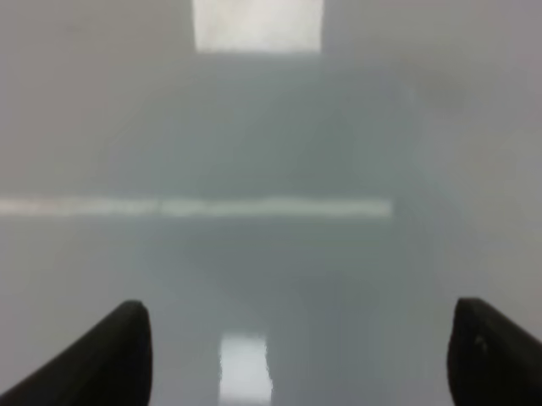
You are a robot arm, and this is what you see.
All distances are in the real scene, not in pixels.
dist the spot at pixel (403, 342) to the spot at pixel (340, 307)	4.3 centimeters
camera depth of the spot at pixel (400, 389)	31.4 centimeters
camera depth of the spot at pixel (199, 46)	31.0 centimeters
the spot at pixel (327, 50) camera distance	30.7 centimeters
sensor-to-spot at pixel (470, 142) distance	30.5 centimeters
